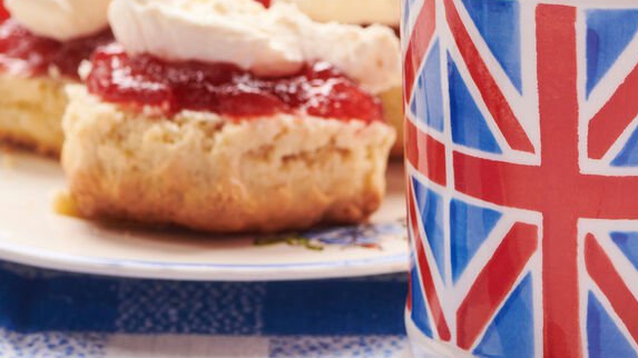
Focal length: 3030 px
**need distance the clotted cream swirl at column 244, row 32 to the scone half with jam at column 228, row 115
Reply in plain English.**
Straight-line distance, the clotted cream swirl at column 244, row 32 to the scone half with jam at column 228, row 115: 1.6 centimetres.

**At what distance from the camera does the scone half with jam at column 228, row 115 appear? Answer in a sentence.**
In camera coordinates, the scone half with jam at column 228, row 115 has a depth of 58.4 centimetres.

